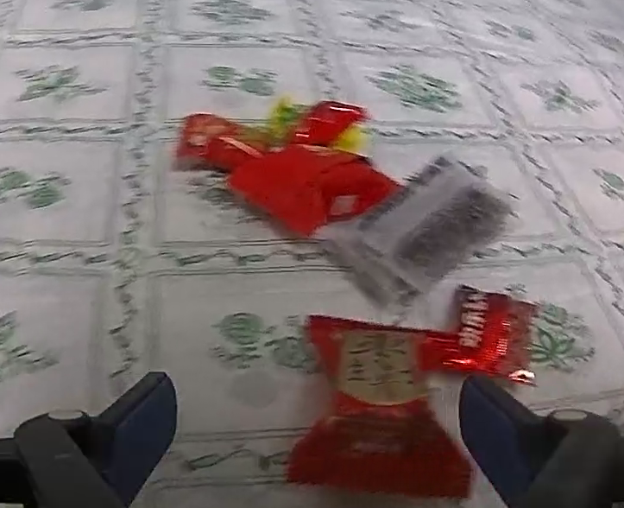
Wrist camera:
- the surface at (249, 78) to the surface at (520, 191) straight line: 16 cm
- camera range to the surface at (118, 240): 25 cm
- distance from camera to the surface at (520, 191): 31 cm
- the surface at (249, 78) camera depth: 35 cm
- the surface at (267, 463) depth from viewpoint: 19 cm
